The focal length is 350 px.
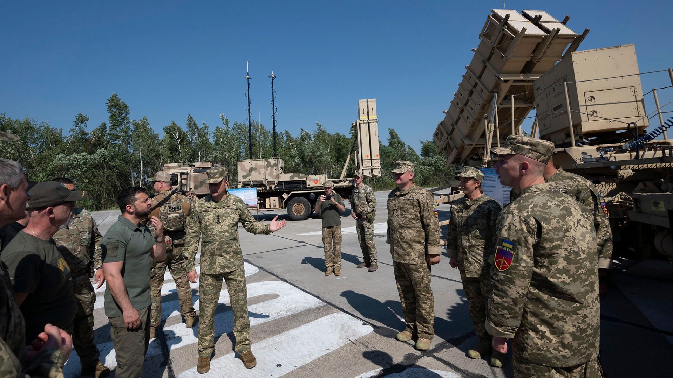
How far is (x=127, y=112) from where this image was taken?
35125mm

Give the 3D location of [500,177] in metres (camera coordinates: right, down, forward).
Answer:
(1.00, -0.07, 2.10)

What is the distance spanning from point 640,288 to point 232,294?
16.6 feet

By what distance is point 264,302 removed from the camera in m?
4.60

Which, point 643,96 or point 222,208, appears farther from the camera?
point 643,96

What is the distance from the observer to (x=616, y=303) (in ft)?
13.1

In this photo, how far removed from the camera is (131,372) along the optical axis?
7.79ft

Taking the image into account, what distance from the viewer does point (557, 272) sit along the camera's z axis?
5.56 feet

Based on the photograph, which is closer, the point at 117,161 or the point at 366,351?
the point at 366,351

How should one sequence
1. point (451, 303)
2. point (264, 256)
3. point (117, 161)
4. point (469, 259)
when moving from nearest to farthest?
point (469, 259), point (451, 303), point (264, 256), point (117, 161)

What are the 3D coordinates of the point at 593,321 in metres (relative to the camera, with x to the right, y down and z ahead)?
(1.29, 0.67, 1.74)

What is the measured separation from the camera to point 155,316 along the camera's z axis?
12.2 feet

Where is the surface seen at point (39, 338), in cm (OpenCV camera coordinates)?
(-119, 60, 139)

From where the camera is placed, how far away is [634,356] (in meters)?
2.85

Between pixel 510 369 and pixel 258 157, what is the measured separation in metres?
42.0

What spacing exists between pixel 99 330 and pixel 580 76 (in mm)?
7596

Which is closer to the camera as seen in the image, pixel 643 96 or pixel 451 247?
pixel 451 247

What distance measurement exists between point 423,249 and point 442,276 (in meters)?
2.32

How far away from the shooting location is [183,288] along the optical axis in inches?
154

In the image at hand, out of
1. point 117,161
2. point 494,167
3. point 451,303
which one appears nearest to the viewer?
point 494,167

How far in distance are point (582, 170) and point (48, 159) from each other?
3758 centimetres

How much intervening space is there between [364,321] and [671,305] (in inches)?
136

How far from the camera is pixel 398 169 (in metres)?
3.53
